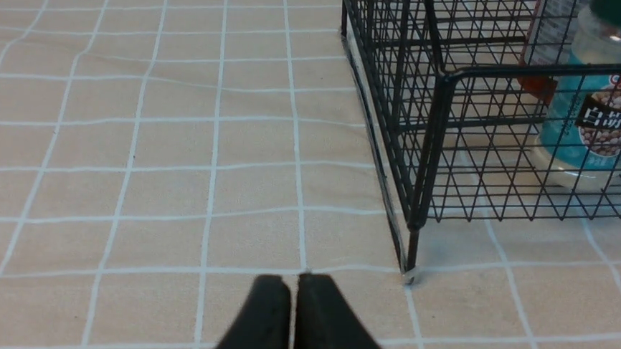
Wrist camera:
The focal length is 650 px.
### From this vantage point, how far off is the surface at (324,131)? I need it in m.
0.395 metres

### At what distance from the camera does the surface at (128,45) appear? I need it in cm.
46.8 centimetres

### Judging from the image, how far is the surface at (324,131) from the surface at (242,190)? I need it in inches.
2.8 inches

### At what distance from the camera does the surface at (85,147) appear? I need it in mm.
376 millimetres

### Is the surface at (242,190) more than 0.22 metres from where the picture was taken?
Yep

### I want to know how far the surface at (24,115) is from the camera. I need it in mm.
397 millimetres

